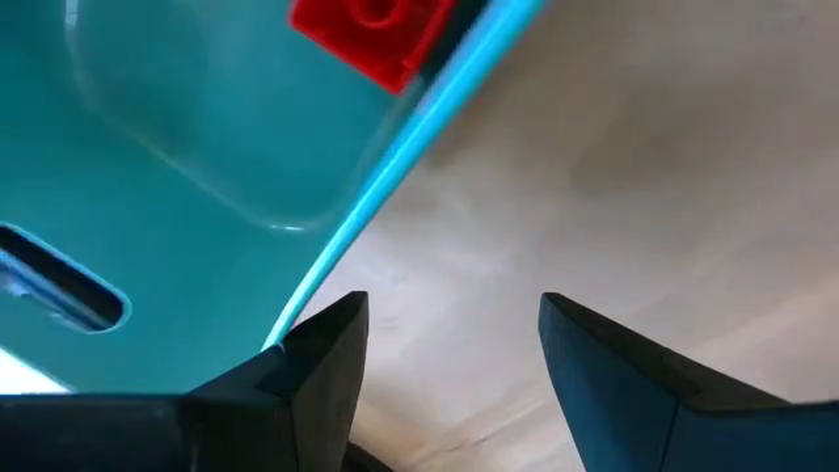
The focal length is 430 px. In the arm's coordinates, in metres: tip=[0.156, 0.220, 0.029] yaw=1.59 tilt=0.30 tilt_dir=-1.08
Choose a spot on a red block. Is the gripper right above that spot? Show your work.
Red block: at (374, 33)
Spot straight below the gripper: (486, 238)
Offset right in the picture ≈ -0.034 m
Offset up in the picture ≈ 0.065 m
Picture right, in the arm's axes = (cos(yaw), sin(yaw)) = (cos(1.59), sin(1.59)) = (-0.019, 1.000)
Picture up, in the arm's axes = (-sin(yaw), cos(yaw)) = (-1.000, -0.019)
Move = offset right × picture right + offset up × picture up = -0.034 × (-0.019, 1.000) + 0.065 × (-1.000, -0.019) = (-0.064, -0.035) m
Target = tip + move = (0.156, 0.220) + (-0.064, -0.035) = (0.092, 0.185) m
Length of the move = √((-0.064)² + (-0.035)²) = 0.073 m
Lined up (within 0.02 m)? 0.073 ≥ 0.02, so no
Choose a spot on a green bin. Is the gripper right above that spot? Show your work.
Green bin: at (159, 146)
Spot straight below the gripper: (486, 238)
Offset right in the picture ≈ -0.128 m
Offset up in the picture ≈ 0.025 m
Picture right, in the arm's axes = (cos(yaw), sin(yaw)) = (cos(1.59), sin(1.59)) = (-0.019, 1.000)
Picture up, in the arm's axes = (-sin(yaw), cos(yaw)) = (-1.000, -0.019)
Move = offset right × picture right + offset up × picture up = -0.128 × (-0.019, 1.000) + 0.025 × (-1.000, -0.019) = (-0.023, -0.128) m
Target = tip + move = (0.156, 0.220) + (-0.023, -0.128) = (0.133, 0.092) m
Length of the move = √((-0.023)² + (-0.128)²) = 0.130 m
Lined up (within 0.02 m)? 0.130 ≥ 0.02, so no
